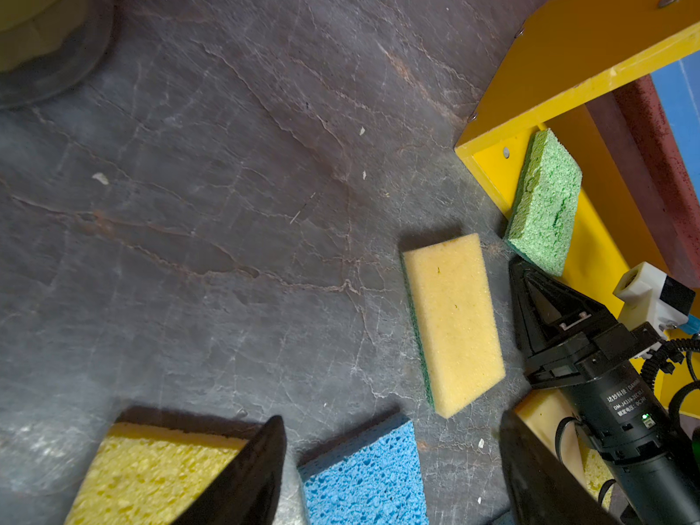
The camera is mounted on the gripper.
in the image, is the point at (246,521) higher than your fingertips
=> No.
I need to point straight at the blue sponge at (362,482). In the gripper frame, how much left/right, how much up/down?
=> 0.7 in left / 4.2 in down.
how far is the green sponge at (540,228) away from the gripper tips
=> 9.3 in.
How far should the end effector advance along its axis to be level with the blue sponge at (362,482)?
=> 1.7 in.
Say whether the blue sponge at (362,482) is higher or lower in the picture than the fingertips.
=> Lower.
